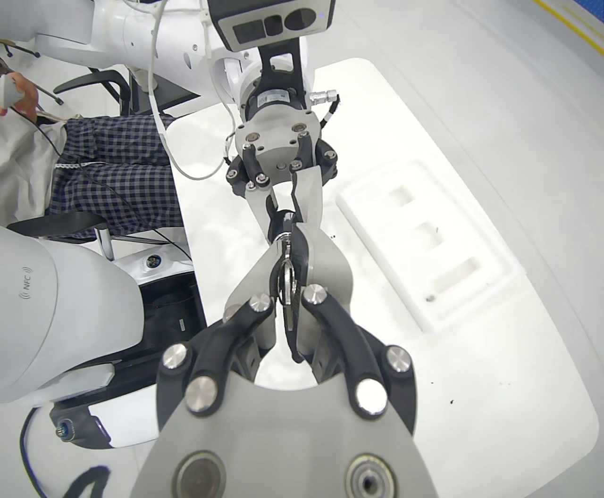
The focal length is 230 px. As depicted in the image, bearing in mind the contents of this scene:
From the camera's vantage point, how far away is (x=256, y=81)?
0.217 metres

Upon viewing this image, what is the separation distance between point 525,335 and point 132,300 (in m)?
0.729

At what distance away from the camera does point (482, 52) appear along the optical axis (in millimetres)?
1385

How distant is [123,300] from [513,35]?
8.970 ft

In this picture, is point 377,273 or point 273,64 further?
point 377,273

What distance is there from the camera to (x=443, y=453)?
0.328m

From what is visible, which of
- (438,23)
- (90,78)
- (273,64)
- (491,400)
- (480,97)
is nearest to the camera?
(273,64)

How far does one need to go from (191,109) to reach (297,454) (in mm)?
1650

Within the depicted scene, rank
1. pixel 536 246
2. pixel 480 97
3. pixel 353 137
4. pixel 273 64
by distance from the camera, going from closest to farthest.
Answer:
pixel 273 64, pixel 353 137, pixel 536 246, pixel 480 97

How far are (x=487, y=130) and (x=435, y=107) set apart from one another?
31.9 centimetres

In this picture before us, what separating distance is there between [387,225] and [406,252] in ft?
0.206

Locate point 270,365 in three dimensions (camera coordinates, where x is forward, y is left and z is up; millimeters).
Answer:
(396, 44, -230)

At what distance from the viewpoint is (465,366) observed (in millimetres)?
368

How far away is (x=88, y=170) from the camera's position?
593 millimetres

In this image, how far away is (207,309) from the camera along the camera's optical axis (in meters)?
0.436

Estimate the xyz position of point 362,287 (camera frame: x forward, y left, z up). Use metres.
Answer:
(0.427, -0.130, -0.096)

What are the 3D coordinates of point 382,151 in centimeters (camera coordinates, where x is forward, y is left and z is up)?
(50.7, -20.2, 19.8)

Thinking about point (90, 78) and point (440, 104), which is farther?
point (440, 104)

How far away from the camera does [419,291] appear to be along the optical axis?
38.8 cm

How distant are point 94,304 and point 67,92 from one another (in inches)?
94.64

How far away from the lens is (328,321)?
0.077 meters

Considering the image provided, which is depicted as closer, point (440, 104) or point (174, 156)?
point (174, 156)

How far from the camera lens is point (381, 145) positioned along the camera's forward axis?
1.680 feet
